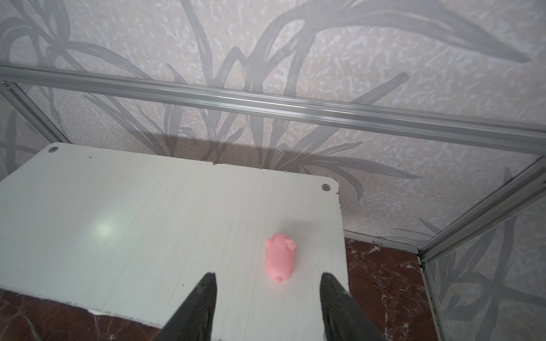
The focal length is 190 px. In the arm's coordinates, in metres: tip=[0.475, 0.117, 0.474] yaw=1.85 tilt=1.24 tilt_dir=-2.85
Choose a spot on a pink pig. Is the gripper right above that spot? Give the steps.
Pink pig: pixel (281, 246)
Spot straight below the gripper: (270, 324)
Error right in the picture: about 0.012 m
Error up in the picture: about 0.057 m
Picture right, in the arm's axes = (cos(yaw), sin(yaw)) = (cos(1.85), sin(1.85)) = (-0.276, 0.961)
Picture up, in the arm's axes = (-sin(yaw), cos(yaw)) = (-0.961, -0.276)
Move = error right * picture right + error up * picture up = 0.012 * (-0.276, 0.961) + 0.057 * (-0.961, -0.276) = (-0.058, -0.004) m
Goal = tip + move = (0.475, 0.117) + (-0.058, -0.004) = (0.417, 0.113) m
Distance to move = sqrt((-0.058)^2 + (-0.004)^2) = 0.058 m
Lined up (within 0.02 m)? 0.058 >= 0.02, so no
